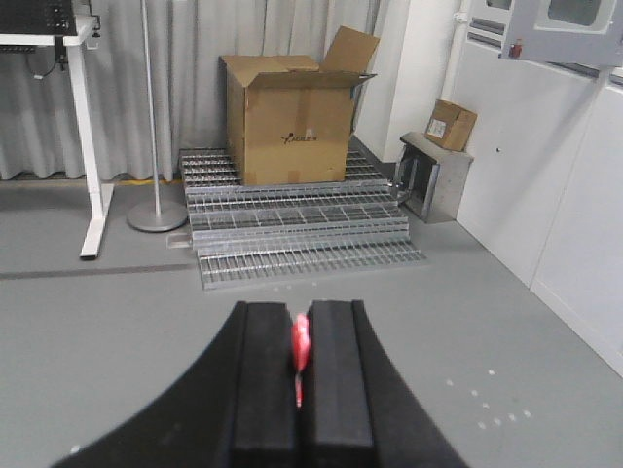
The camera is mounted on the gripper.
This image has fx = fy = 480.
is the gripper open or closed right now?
it looks closed, with the two dark fingers pretty much together.
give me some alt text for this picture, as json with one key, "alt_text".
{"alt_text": "view past a dark gripper across a grey floor, with cardboard boxes and metal grating near a grey curtain"}
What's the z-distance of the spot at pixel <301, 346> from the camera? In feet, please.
About 0.3 ft.
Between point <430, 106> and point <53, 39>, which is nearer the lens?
point <53, 39>
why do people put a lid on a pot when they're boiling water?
a lid keeps the heat in, so the water boils faster.
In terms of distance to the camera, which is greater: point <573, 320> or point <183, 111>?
Point <183, 111> is the more distant one.
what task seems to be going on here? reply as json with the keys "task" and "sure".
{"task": "unclear, the gripper is just facing a room with some boxes in it", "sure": false}
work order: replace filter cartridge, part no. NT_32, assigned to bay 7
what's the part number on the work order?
the part number is NT_32.
